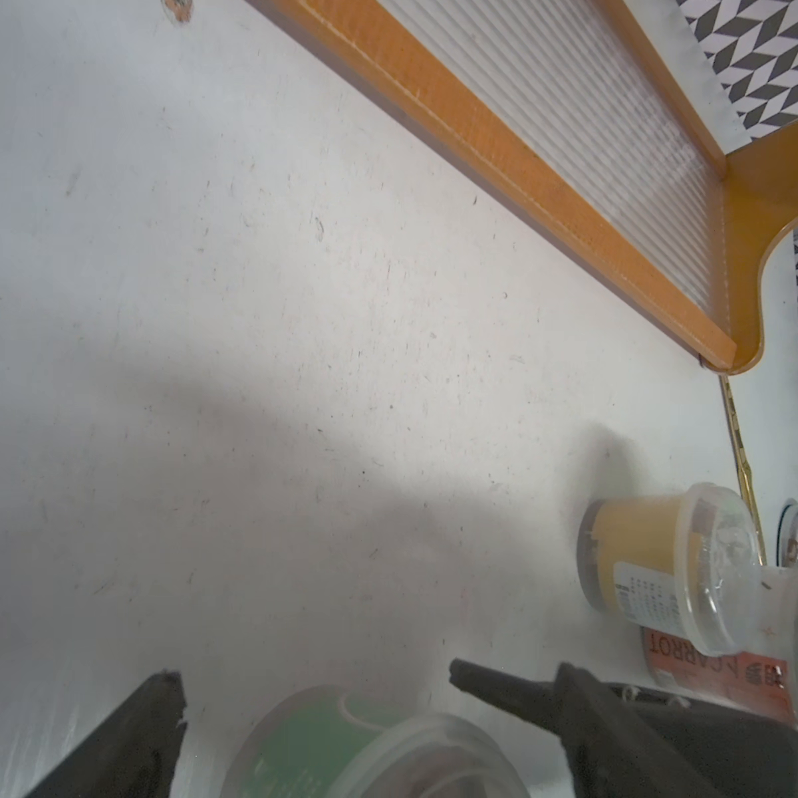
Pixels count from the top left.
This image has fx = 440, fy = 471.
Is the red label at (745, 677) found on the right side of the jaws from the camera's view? Yes
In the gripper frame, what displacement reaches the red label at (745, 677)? 22.2 cm to the right; 13.8 cm down; 9.5 cm forward
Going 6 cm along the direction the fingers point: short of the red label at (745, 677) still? Yes
